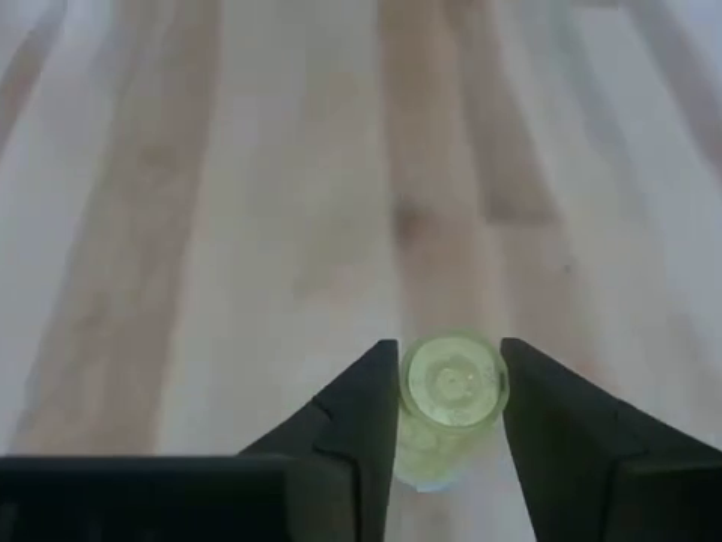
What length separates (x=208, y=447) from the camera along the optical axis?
0.17m

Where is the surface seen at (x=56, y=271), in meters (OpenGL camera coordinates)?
(-0.121, 0.000, -0.205)

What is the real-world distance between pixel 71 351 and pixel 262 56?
182 mm

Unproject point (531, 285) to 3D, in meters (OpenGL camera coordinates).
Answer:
(0.074, -0.006, -0.206)

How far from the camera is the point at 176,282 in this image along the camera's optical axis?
20.4cm

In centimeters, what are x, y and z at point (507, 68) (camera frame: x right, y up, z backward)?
(8.6, 11.9, -28.1)

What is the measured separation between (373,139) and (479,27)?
121 millimetres

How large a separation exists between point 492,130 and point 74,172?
0.664ft

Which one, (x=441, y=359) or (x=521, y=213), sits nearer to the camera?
(x=441, y=359)

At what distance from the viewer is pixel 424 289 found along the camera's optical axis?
0.669ft

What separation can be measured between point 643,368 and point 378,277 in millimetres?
114

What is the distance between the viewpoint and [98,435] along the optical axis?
6.81 inches

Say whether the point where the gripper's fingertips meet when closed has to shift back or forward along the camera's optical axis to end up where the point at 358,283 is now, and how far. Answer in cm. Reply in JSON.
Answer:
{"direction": "forward", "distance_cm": 9.7}

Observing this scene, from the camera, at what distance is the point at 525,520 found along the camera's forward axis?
0.16 m

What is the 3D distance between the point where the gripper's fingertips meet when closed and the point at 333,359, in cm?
8.7

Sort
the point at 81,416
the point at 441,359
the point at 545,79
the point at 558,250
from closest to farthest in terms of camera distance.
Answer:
the point at 441,359 < the point at 81,416 < the point at 558,250 < the point at 545,79

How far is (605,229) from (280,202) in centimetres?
15.2

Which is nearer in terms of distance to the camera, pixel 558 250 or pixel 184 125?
pixel 558 250

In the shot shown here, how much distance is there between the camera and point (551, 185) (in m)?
0.23

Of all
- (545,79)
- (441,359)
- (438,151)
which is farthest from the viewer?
(545,79)

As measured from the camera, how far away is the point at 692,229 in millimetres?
223

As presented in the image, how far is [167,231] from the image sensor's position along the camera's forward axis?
217mm

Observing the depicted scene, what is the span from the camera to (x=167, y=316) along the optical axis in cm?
19.6

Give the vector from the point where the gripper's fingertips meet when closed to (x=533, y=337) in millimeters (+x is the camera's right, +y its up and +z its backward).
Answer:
(50, -8, -85)

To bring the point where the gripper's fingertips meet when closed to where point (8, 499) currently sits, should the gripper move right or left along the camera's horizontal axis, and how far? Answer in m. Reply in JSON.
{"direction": "left", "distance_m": 0.046}

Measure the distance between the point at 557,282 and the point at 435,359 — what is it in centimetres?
13.3

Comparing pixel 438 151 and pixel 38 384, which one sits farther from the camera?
pixel 438 151
